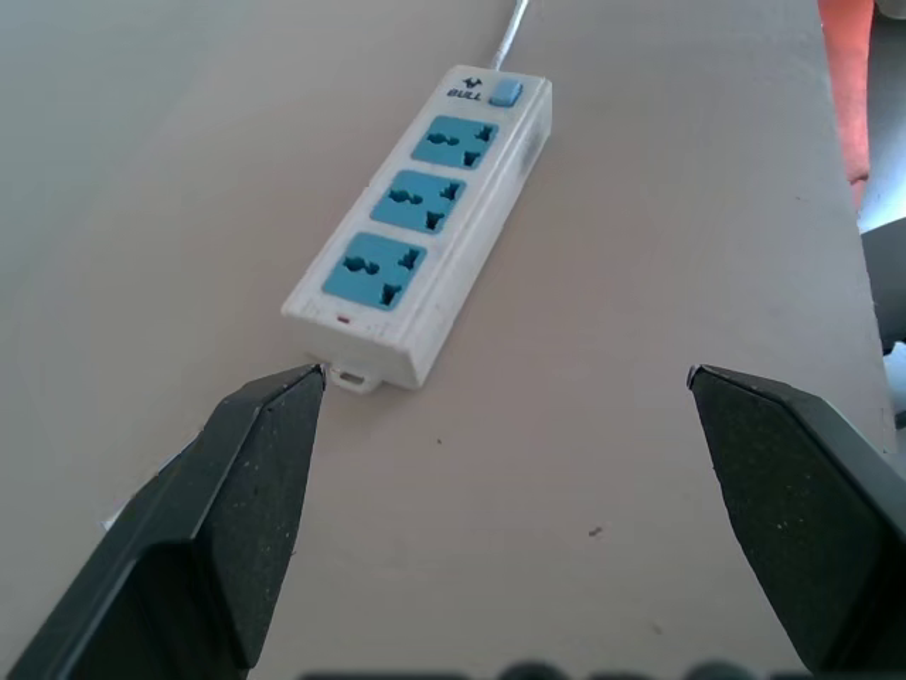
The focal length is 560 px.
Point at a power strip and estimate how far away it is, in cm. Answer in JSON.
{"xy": [375, 303], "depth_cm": 21.5}
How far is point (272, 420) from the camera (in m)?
0.079
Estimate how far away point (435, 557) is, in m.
0.193
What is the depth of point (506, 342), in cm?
23.7
